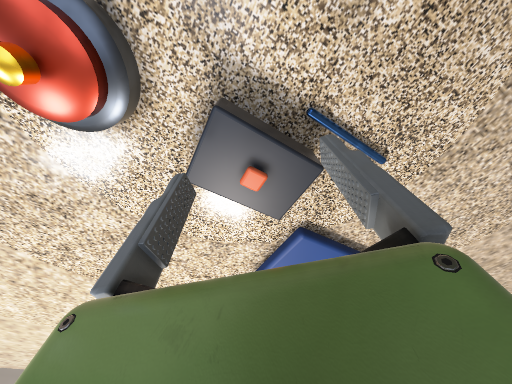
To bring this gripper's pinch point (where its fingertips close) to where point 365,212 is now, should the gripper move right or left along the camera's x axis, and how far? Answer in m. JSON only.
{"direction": "right", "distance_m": 0.052}

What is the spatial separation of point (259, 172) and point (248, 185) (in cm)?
1.9

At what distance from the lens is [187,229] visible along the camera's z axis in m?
0.317

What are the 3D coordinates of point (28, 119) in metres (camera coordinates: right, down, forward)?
(-0.258, -0.082, 0.209)

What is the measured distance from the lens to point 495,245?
0.364 m

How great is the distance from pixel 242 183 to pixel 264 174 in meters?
0.025

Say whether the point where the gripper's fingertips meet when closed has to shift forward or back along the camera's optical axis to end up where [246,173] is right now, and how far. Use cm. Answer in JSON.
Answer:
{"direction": "forward", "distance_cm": 4.2}

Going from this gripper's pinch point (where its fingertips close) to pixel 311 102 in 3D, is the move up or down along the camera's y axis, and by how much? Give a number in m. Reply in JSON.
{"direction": "up", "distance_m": 0.081}

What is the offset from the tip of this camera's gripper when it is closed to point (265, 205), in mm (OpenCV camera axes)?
(14, 36, 81)

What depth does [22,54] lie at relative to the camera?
5.10 inches

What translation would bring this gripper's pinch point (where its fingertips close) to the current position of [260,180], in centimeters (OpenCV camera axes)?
(0.7, 0.7, 4.6)

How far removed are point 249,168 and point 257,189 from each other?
0.026 m

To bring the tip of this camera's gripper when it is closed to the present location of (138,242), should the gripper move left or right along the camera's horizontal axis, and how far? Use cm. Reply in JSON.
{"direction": "left", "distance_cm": 5.5}

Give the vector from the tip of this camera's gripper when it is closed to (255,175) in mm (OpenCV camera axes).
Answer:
(2, 2, 42)

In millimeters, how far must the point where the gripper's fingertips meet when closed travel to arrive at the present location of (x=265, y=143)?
47

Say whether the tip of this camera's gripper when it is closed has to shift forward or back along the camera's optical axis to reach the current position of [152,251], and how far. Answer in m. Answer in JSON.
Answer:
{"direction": "back", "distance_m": 0.051}

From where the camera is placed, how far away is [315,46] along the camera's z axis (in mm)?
177

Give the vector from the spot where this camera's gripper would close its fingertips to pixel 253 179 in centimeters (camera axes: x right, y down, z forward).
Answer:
(0.0, 0.6, 4.5)

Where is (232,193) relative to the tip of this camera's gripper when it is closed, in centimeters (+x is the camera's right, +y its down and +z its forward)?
(-2.5, 2.1, 6.9)

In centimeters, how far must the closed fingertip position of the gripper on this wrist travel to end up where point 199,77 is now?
12.2
